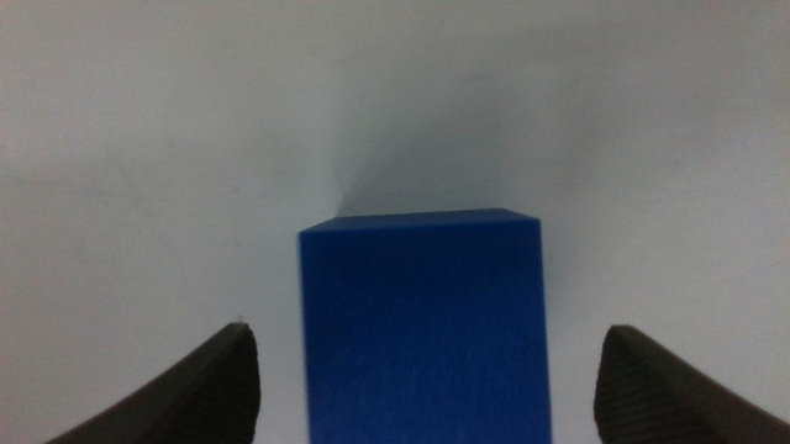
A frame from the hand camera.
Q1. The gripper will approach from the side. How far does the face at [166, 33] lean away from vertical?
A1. about 90°

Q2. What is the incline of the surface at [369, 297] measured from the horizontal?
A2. about 1°

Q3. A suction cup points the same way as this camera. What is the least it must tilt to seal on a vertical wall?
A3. about 88°

